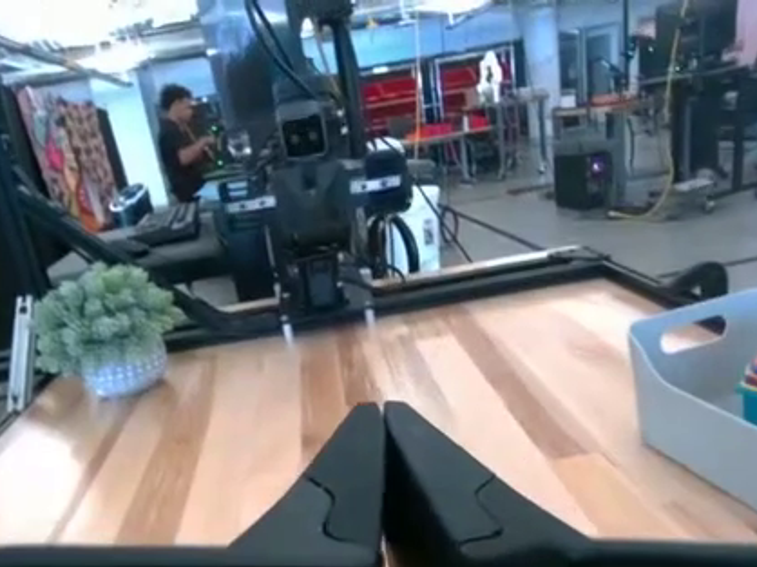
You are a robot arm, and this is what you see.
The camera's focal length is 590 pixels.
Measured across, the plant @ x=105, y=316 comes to 14.1 cm.
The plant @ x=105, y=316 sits 60.5 cm from the camera.
